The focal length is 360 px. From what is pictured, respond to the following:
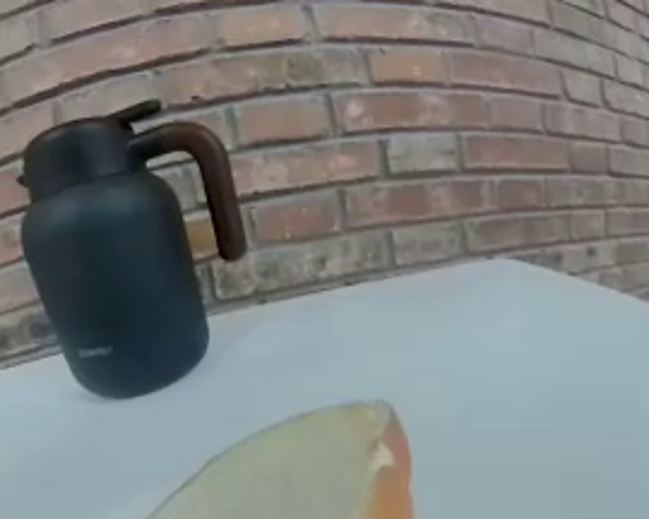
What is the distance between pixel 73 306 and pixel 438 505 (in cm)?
26.0

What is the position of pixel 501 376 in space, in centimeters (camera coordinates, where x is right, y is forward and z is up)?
(12.5, 24.0, -7.4)

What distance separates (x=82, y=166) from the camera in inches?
8.75

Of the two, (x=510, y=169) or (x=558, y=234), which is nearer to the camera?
(x=510, y=169)

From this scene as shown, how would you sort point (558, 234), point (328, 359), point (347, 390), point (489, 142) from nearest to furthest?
point (347, 390)
point (328, 359)
point (489, 142)
point (558, 234)

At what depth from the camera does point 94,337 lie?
22.4 cm

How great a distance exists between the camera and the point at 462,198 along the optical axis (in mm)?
521

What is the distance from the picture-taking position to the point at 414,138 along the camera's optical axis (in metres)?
0.48

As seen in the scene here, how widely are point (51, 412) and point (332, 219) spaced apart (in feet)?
1.22

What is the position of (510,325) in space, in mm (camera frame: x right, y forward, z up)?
(168, 317, -51)

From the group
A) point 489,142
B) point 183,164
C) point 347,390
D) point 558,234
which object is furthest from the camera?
point 558,234

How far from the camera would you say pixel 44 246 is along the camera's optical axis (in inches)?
8.39

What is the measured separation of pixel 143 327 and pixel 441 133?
1.439ft

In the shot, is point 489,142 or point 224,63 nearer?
point 224,63

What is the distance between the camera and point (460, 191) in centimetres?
51.8

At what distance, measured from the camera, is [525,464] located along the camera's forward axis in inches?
6.17

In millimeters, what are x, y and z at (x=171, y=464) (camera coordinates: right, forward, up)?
(-87, 173, -116)

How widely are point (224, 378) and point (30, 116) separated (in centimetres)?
36.2

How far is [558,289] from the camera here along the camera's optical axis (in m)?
0.40

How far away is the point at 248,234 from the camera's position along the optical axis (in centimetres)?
43.1

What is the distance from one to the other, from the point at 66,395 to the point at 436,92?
553 millimetres

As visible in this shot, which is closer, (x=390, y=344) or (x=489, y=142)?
(x=390, y=344)

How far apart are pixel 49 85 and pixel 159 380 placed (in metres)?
0.35
